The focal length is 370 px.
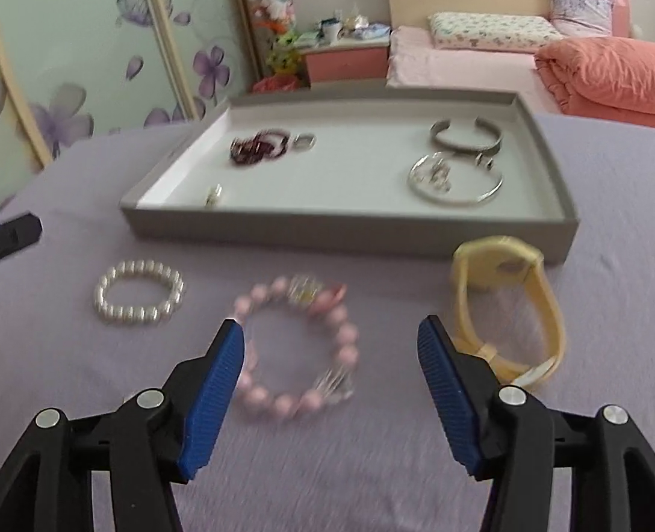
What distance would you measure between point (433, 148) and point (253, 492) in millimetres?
292

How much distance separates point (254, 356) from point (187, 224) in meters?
0.114

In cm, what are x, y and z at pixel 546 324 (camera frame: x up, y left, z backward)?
(-3.1, -10.7, -15.9)

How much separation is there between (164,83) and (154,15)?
1.034ft

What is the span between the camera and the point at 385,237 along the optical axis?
0.215m

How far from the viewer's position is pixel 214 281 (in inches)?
9.35

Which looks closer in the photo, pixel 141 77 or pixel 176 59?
pixel 141 77

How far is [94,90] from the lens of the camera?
0.993 m

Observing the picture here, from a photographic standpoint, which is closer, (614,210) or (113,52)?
(614,210)

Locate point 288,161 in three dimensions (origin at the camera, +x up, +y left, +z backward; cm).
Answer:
(9.4, 3.6, -32.6)

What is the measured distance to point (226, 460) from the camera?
0.155 m

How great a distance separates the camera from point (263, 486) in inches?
5.68

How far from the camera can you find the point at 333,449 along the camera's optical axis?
0.154 m

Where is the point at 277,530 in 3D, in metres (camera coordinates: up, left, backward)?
(-0.115, 0.021, -0.129)

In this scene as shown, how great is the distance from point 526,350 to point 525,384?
0.119 ft

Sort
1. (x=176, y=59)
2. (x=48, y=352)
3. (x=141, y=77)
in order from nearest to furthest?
(x=48, y=352) < (x=141, y=77) < (x=176, y=59)

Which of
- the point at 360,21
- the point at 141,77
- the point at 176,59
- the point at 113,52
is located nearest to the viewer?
the point at 113,52

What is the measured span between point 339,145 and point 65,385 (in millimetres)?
301

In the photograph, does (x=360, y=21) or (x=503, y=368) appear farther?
(x=360, y=21)

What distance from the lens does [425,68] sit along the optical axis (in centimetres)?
127.1

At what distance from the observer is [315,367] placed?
7.26 inches

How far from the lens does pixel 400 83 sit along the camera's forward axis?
1198 mm

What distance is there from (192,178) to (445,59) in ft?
4.592
